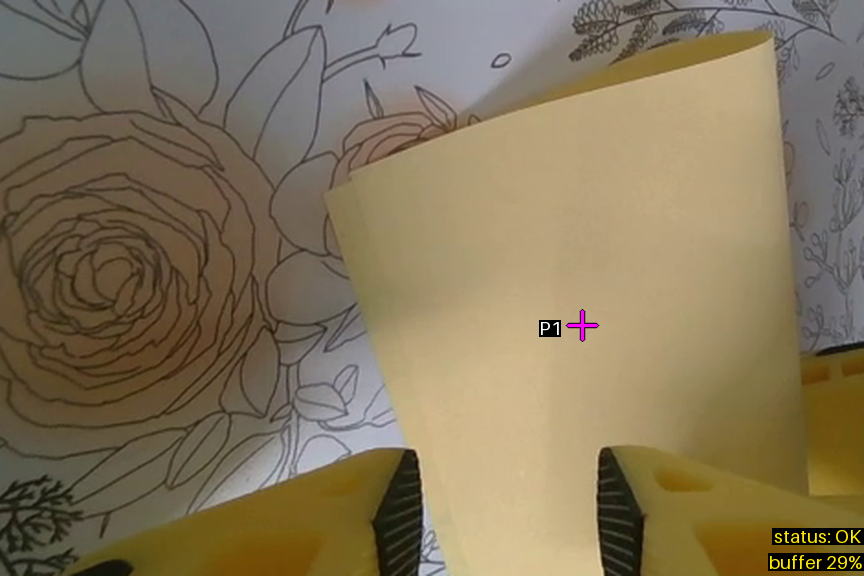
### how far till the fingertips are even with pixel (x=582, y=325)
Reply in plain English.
Counting only the direction the gripper points, pixel (x=582, y=325) is ahead of the jaw tips by 3.9 cm.

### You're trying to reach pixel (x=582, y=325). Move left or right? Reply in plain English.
Pixel (x=582, y=325) lies to the gripper's right.

